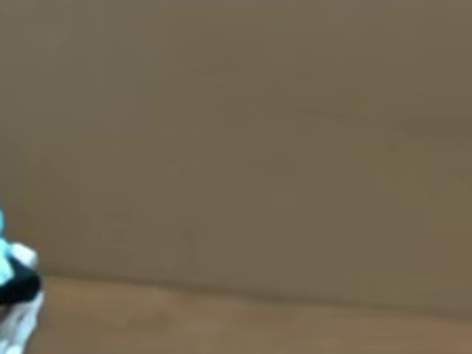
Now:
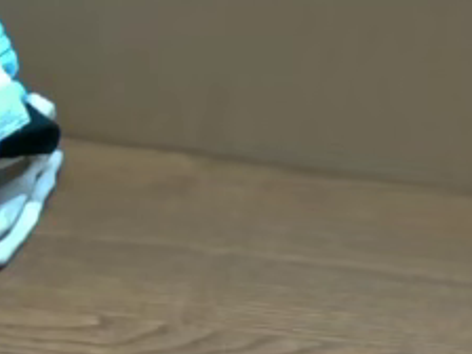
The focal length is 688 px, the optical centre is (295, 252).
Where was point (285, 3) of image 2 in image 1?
[252, 149]
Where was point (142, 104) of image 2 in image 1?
[119, 242]
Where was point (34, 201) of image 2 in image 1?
[15, 345]
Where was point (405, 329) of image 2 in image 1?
out of view
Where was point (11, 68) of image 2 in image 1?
out of view
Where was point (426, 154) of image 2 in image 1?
[390, 280]
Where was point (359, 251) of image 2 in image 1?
out of view
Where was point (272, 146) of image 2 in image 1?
[244, 277]
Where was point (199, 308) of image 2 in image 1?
out of view
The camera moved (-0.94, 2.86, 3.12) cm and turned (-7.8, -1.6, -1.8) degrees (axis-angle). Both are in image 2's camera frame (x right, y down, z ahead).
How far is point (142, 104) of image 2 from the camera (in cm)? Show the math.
Same point in image 1: (119, 242)
Lens distortion: small
Without the rotation = (119, 242) rotated by (7.8, 1.6, 1.8) degrees = (139, 143)
Shift in y = 143 − 104 = 39 px
Pixels from centre = 143 − 252 = -109 px
Depth = (focal length × move down − pixels from centre × move ahead) ÷ shift = (688 × 2.86 − (-109) × 3.12) ÷ 39 = (1967.68 − (-340.08)) ÷ 39 = 2307.76 ÷ 39 = 59.2 cm
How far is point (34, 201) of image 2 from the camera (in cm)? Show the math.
Same point in image 1: (15, 345)
Lens distortion: small
Without the rotation = (15, 345) rotated by (7.8, 1.6, 1.8) degrees = (38, 242)
Shift in y = 242 − 201 = 41 px
Pixels from centre = 242 − 252 = -10 px
Depth = (focal length × move down − pixels from centre × move ahead) ÷ shift = (688 × 2.86 − (-10) × 3.12) ÷ 41 = (1967.68 − (-31.2)) ÷ 41 = 1998.88 ÷ 41 = 48.8 cm
